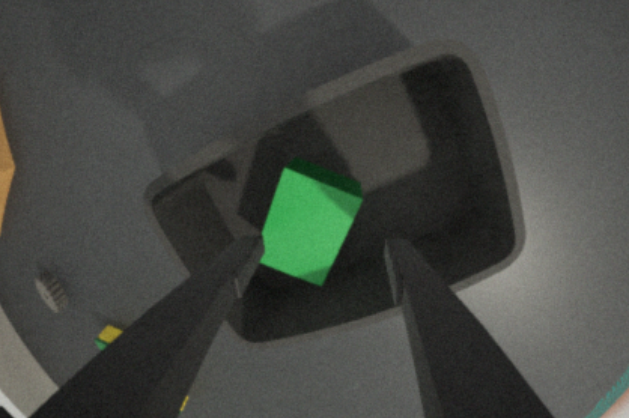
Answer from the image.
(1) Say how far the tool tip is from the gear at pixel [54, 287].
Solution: Approx. 363 mm
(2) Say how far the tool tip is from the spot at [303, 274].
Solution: Approx. 28 mm
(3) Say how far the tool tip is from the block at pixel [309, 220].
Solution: Approx. 15 mm
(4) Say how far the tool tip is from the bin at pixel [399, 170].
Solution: Approx. 56 mm
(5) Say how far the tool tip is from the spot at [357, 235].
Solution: Approx. 41 mm
